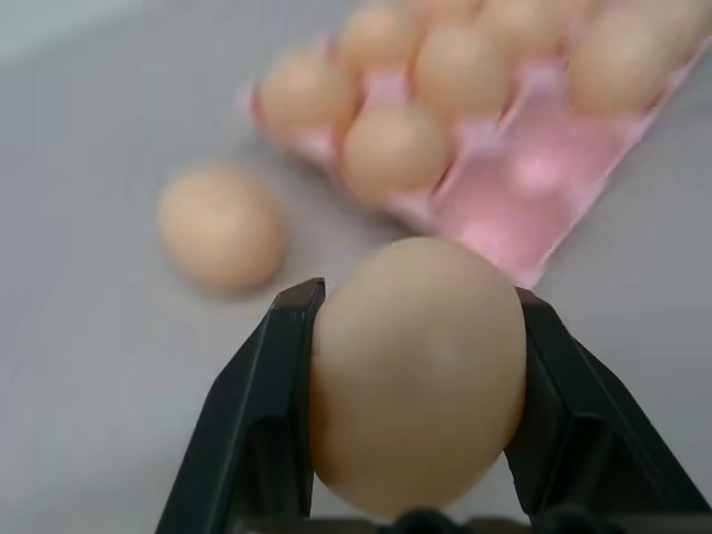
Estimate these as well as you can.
range to the spot at x=378, y=101 - 0.168 m
range to the spot at x=373, y=382 - 0.068 m
range to the spot at x=526, y=29 - 0.177 m
